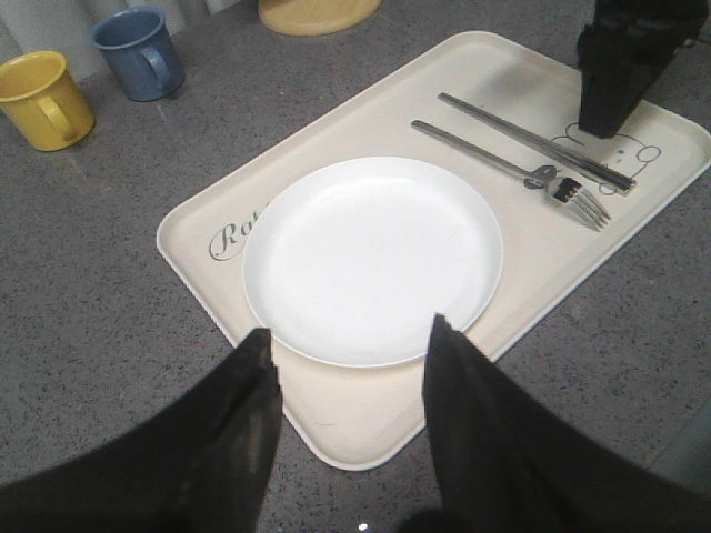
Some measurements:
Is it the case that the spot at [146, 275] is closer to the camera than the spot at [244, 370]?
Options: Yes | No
No

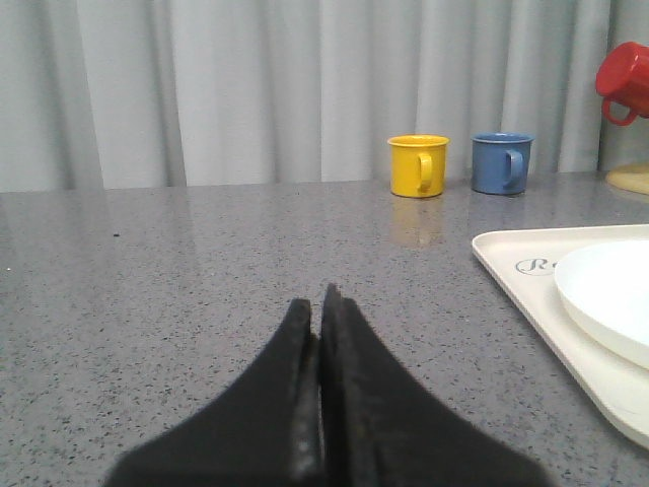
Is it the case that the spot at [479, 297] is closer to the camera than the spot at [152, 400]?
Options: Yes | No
No

